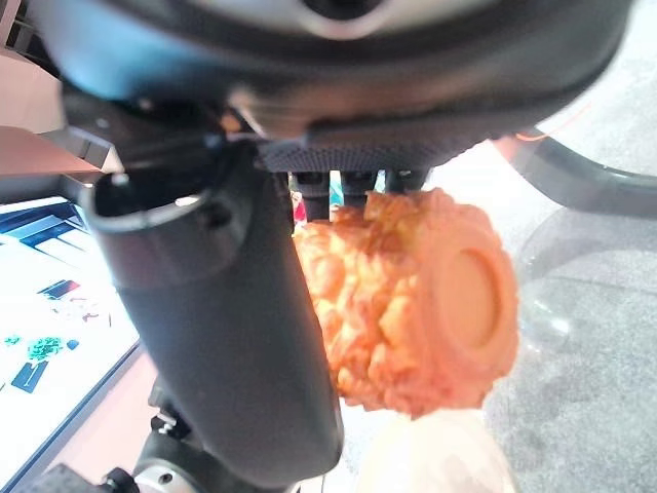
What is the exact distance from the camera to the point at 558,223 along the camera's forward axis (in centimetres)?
64.2

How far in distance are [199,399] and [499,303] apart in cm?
9.4

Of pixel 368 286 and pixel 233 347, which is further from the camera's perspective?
pixel 368 286

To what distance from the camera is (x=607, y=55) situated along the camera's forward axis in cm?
4.8

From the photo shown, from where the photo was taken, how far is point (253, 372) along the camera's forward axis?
0.062 m

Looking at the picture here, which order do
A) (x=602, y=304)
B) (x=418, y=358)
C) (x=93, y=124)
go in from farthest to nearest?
(x=602, y=304), (x=418, y=358), (x=93, y=124)

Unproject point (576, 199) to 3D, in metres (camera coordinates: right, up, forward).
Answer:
(0.470, 0.108, 0.589)

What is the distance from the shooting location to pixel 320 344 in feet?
0.243

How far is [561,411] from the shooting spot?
1.532 ft

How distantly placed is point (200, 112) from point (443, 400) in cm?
9.8

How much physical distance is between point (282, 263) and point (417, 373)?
0.056 m

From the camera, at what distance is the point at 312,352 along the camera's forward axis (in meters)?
0.069

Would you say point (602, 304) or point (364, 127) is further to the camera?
point (602, 304)

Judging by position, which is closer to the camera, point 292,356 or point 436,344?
point 292,356

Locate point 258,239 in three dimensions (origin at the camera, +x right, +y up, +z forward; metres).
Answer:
(-0.012, 0.003, 0.055)

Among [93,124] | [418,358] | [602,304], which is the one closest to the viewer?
[93,124]

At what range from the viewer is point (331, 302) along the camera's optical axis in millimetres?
96

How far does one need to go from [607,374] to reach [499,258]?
0.503m

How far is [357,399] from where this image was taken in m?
0.090

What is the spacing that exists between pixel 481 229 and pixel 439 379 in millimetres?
54

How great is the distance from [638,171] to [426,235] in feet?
2.286

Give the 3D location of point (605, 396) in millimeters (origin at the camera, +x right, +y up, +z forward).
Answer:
(384, -194, 429)

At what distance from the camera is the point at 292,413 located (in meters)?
0.069
